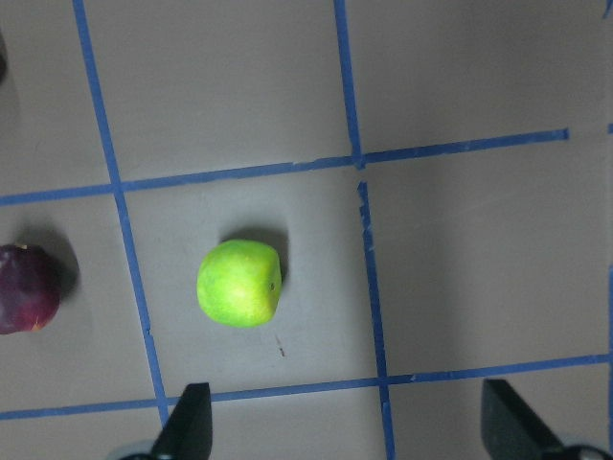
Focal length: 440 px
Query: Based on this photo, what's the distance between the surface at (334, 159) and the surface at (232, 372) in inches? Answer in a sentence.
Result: As the crow flies, the surface at (334, 159) to the surface at (232, 372) is 9.9 in.
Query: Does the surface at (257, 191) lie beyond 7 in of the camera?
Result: yep
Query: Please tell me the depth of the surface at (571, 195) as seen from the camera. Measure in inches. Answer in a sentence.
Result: The estimated depth of the surface at (571, 195) from the camera is 17.0 in.
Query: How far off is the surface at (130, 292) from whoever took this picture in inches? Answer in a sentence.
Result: Along the camera's viewing axis, the surface at (130, 292) is 18.2 in out.
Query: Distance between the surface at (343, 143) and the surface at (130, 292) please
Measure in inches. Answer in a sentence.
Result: Between the surface at (343, 143) and the surface at (130, 292), the distance is 10.5 in.
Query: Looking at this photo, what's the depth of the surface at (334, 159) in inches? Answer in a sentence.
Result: The estimated depth of the surface at (334, 159) from the camera is 16.9 in.
